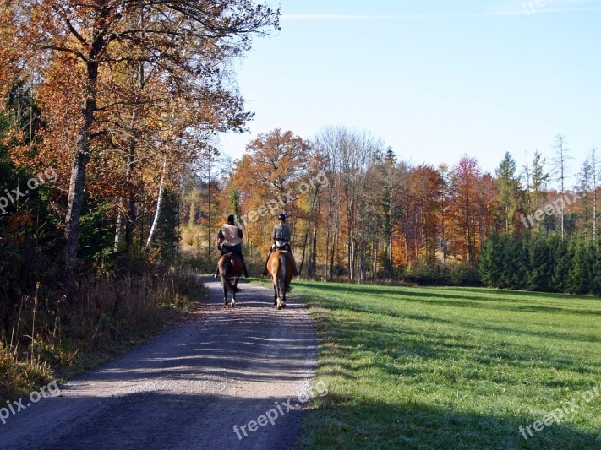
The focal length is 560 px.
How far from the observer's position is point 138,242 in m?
25.0

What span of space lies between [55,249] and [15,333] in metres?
5.91

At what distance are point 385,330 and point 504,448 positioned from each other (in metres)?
9.43

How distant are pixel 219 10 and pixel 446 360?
10.1 metres

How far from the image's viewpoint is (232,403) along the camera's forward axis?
7.99 metres

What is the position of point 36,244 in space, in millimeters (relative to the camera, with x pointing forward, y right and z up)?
(14492, -6878, -507)

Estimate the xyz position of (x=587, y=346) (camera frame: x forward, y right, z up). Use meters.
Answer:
(21.13, 10.95, -4.64)

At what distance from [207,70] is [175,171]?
7.86 meters

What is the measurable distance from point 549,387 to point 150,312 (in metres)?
9.61

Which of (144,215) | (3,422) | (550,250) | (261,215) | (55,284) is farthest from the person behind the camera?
(550,250)

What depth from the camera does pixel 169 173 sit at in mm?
21715

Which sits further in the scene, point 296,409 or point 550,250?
point 550,250

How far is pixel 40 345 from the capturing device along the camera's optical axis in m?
10.0

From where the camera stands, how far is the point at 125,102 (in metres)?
14.7

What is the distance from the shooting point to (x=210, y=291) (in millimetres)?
25666

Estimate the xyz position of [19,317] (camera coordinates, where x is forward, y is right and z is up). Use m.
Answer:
(10.67, -5.40, -1.79)

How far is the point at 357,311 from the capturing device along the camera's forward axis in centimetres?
2070

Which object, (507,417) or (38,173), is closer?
(507,417)

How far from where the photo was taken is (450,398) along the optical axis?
864 cm

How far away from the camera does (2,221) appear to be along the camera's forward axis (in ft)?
44.1

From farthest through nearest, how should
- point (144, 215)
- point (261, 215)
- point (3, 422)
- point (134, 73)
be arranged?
point (261, 215) → point (144, 215) → point (134, 73) → point (3, 422)

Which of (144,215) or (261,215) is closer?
(144,215)

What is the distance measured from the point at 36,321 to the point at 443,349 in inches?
361
